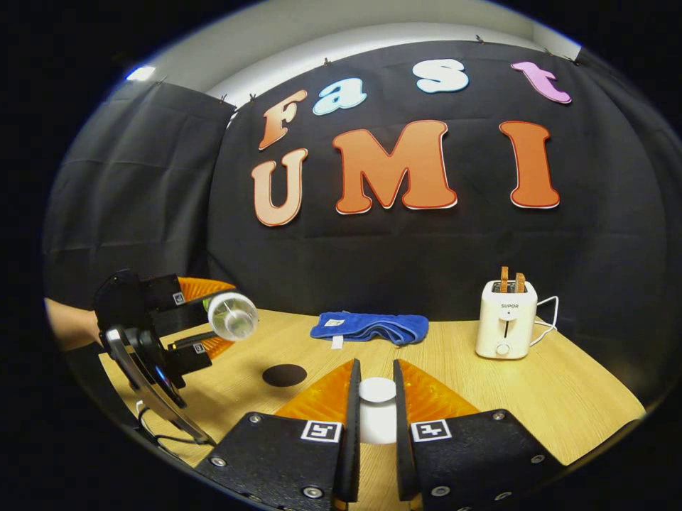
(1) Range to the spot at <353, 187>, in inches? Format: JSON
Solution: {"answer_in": 26}
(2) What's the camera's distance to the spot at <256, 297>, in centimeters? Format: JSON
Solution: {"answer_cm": 91}
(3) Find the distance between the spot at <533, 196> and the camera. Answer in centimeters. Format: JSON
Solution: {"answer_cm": 39}
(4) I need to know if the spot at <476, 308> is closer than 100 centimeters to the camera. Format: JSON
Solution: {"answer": true}
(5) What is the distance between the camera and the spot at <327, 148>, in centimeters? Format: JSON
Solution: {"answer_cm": 70}
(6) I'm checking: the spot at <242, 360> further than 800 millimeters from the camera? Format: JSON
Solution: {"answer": false}
